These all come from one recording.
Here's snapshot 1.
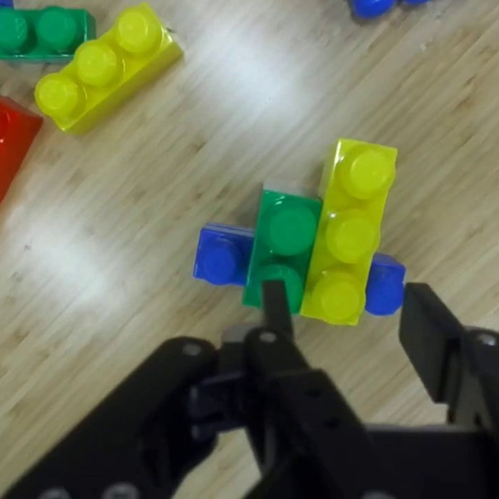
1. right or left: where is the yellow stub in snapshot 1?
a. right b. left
a.
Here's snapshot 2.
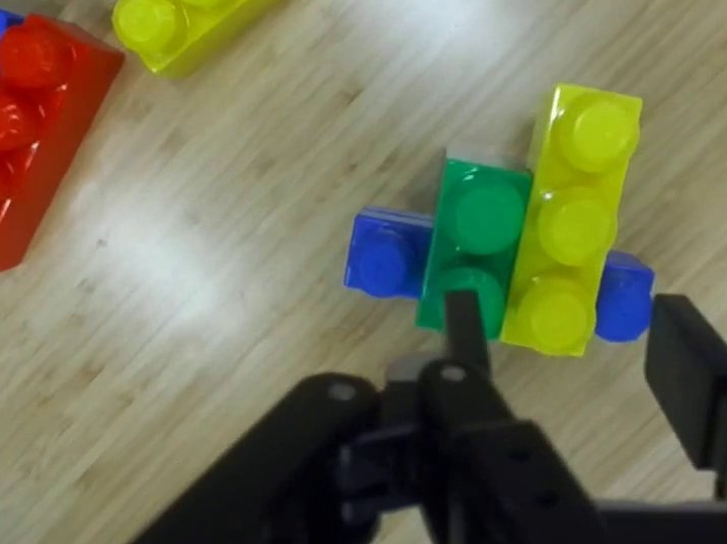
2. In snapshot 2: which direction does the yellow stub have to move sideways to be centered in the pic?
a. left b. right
a.
